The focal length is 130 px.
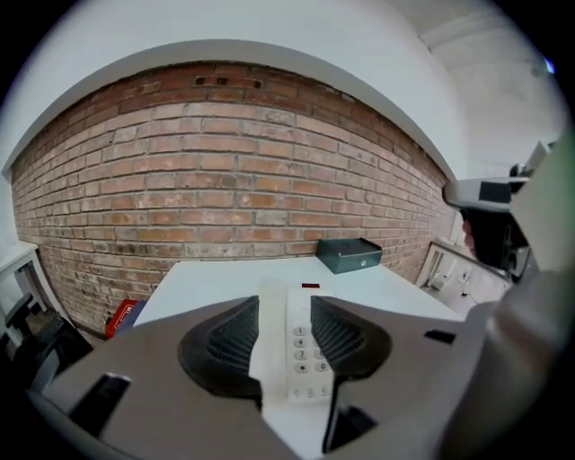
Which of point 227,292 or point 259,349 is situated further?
point 227,292

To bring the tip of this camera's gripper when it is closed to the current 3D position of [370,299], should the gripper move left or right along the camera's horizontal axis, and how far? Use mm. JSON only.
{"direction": "right", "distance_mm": 227}

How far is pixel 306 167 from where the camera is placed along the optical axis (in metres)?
0.456

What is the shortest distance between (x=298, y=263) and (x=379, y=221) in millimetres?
505

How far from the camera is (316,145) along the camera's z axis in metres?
0.443

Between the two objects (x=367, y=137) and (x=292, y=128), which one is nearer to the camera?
(x=292, y=128)

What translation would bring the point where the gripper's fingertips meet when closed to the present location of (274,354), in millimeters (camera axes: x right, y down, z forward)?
(-32, 169, 82)

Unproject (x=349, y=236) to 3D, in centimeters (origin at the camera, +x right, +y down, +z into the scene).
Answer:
(29.2, 3.1, 60.6)

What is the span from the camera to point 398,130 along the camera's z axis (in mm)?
529

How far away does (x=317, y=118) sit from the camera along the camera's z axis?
411 mm

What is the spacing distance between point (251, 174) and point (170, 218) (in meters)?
0.309

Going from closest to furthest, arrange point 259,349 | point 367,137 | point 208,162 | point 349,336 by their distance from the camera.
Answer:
point 349,336
point 259,349
point 208,162
point 367,137

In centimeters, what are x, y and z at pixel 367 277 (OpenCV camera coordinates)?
(28.2, 16.8, 43.0)

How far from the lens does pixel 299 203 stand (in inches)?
19.15

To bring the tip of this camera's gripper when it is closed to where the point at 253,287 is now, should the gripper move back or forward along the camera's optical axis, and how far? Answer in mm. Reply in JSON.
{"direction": "forward", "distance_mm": 251}

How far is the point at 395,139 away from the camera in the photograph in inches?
21.24

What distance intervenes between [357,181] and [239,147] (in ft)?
1.584

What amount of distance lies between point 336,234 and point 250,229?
0.363m

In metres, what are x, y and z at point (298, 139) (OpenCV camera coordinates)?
(0.037, -0.314, 0.419)

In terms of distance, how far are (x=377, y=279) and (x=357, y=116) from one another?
0.672 meters

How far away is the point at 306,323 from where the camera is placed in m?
0.197

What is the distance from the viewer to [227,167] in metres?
0.383

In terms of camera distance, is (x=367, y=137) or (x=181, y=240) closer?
(x=181, y=240)

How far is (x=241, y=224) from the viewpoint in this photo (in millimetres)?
446

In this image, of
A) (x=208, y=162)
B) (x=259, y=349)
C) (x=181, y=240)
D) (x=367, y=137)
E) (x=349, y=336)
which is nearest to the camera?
(x=349, y=336)

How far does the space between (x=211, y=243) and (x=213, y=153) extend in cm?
29.8

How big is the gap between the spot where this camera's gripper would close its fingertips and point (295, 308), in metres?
0.140
